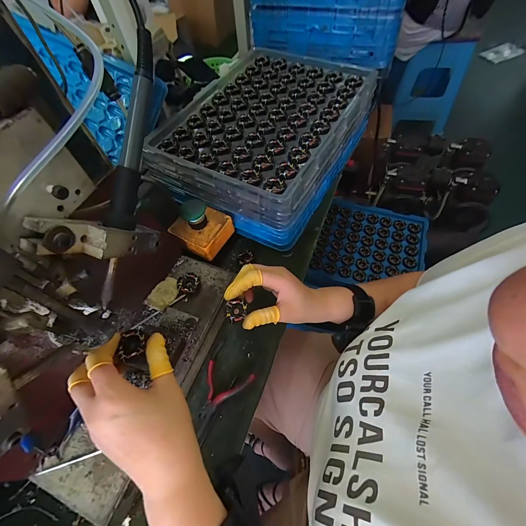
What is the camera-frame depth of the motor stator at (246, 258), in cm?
45.1
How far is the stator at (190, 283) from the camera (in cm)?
38.0
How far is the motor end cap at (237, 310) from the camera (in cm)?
33.3
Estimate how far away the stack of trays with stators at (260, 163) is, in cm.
50.9
